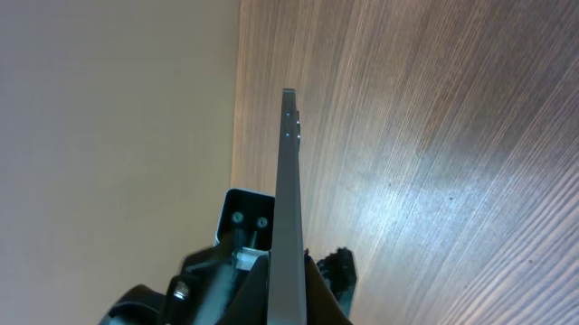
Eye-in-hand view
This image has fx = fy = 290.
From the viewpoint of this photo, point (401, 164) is 15.7 inches away.
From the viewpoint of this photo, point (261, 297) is 2.7 inches away.
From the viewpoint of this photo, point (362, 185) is 17.9 inches away.
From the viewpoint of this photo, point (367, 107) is 16.2 inches away.
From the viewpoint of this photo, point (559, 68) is 10.4 inches away.
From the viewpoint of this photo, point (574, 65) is 10.2 inches away.
